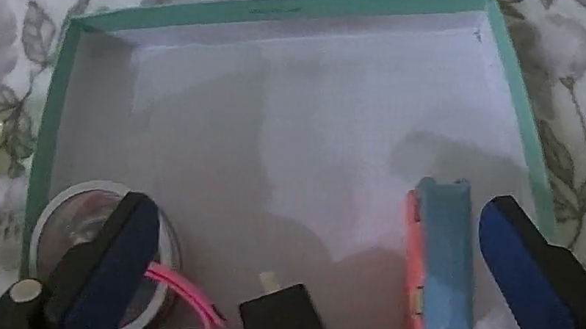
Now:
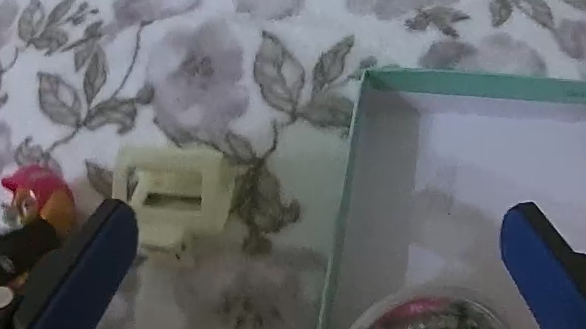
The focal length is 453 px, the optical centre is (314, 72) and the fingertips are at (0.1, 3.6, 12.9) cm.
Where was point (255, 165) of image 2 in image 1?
[17, 108]
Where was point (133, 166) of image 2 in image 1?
out of view
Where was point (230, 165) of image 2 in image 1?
[1, 110]
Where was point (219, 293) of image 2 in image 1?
out of view
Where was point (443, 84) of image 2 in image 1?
[140, 20]
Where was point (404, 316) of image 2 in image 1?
[83, 213]
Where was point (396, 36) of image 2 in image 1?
out of view
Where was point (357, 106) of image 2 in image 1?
[63, 48]
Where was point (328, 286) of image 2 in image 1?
[30, 190]
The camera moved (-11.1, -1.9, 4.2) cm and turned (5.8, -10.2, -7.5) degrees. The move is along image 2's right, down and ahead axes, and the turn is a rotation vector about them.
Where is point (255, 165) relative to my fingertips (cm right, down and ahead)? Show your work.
In image 1: (17, 108)
Lens distortion: too large to triangulate
Depth ~ 21.3 cm
Right of the camera ~ -2.9 cm
Down from the camera ~ 4.5 cm
Offset = (right, down, depth) - fingertips = (-2.9, 4.5, 21.3) - (0.1, 3.6, 12.9) = (-3.0, 0.9, 8.4) cm
Between the fingers? no
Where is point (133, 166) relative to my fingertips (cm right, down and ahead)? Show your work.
In image 1: out of view, so can't triangulate
Depth ~ 18.6 cm
Right of the camera ~ -8.0 cm
Down from the camera ~ 4.2 cm
Offset = (right, down, depth) - fingertips = (-8.0, 4.2, 18.6) - (0.1, 3.6, 12.9) = (-8.1, 0.6, 5.7) cm
Between the fingers? no
